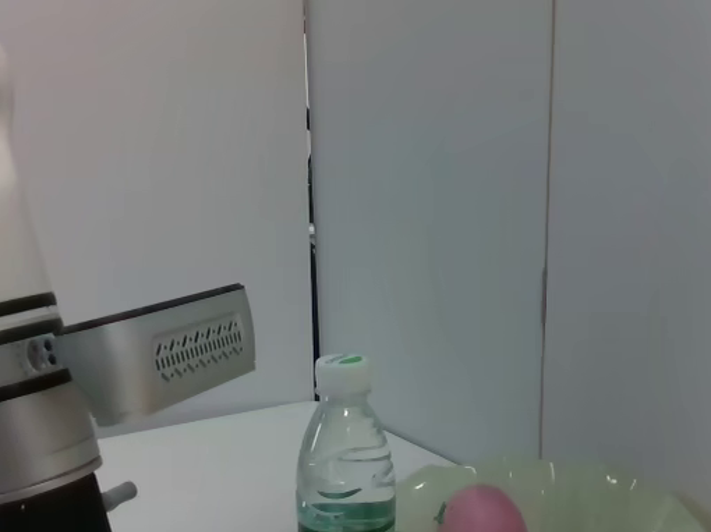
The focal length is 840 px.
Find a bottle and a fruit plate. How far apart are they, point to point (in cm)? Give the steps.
Bottle: at (345, 465), depth: about 48.8 cm
Fruit plate: at (580, 509), depth: about 64.7 cm
Difference in the image plane: about 18.3 cm
Depth difference = 64.7 - 48.8 = 15.9 cm
Total distance = sqrt(difference in the image plane^2 + depth difference^2) = sqrt(18.3^2 + 15.9^2) = 24.2 cm
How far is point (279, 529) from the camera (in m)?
0.691
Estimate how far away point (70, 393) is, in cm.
37.2
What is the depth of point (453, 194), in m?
0.776
